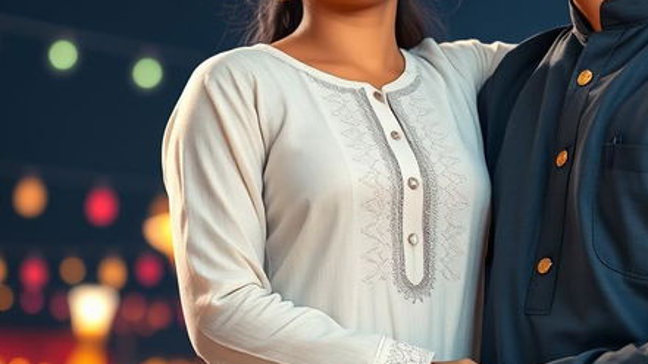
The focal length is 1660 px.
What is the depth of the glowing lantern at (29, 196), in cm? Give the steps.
Endpoints: (29, 174), (29, 218)
Real span ≈ 32.6 cm
Span in the image = 218 - 174 = 44 px
Distance from the camera = focal length × real span / span in the image = 1660 × 32.6 / 44 = 1229.9 cm
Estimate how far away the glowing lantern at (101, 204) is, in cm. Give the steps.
Endpoints: (101, 185), (101, 227)
Real span ≈ 34.7 cm
Span in the image = 227 - 185 = 42 px
Distance from the camera = focal length × real span / span in the image = 1660 × 34.7 / 42 = 1371.5 cm
